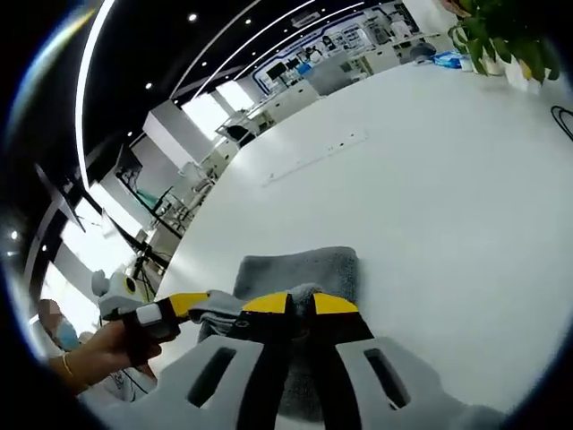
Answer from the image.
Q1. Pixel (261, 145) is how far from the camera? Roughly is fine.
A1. 86 cm

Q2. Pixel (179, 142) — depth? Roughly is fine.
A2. 374 cm

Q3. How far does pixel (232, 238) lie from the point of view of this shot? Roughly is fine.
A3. 41 cm

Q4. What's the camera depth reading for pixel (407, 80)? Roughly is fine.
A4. 44 cm

